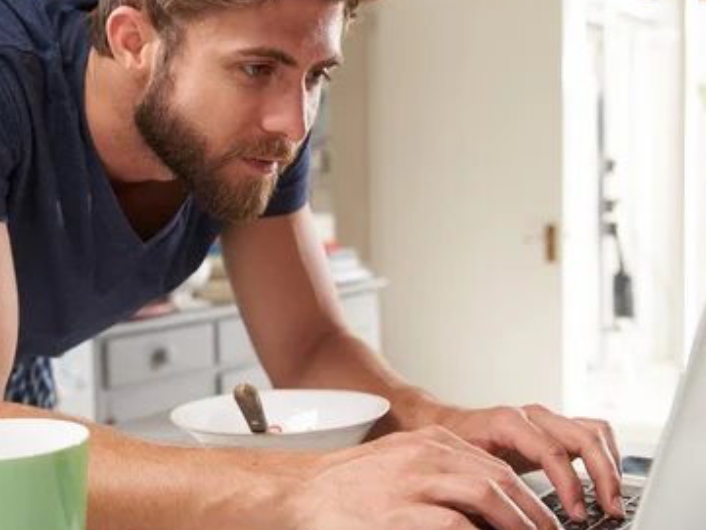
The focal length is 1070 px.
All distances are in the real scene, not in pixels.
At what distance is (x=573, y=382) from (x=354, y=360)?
3358mm

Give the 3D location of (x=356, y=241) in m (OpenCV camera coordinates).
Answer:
(0.02, -0.10, 4.77)

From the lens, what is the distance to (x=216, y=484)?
2.56 feet

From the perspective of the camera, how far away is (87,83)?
3.60 ft

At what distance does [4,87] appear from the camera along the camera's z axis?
3.18 ft

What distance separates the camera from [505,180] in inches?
173

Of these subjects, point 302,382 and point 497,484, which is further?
point 302,382

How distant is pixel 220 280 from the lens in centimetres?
308

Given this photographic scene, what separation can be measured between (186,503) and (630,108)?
5375 mm

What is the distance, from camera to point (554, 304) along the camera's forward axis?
14.2 ft

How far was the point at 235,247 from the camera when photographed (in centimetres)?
131

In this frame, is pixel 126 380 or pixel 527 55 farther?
pixel 527 55

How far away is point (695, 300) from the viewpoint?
14.7 feet

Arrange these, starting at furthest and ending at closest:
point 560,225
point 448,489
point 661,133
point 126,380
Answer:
1. point 661,133
2. point 560,225
3. point 126,380
4. point 448,489

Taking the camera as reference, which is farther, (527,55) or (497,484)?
(527,55)

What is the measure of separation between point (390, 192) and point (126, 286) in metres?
3.51

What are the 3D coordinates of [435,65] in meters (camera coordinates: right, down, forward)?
(0.34, -0.83, 4.50)

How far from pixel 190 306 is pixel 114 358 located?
0.32m

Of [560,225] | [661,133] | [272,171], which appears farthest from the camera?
[661,133]

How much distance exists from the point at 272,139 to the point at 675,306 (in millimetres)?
3827

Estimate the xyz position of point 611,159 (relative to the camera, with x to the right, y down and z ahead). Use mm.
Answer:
(1218, -502, 5206)

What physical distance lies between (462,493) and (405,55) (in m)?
3.98

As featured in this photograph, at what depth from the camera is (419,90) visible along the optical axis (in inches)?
179
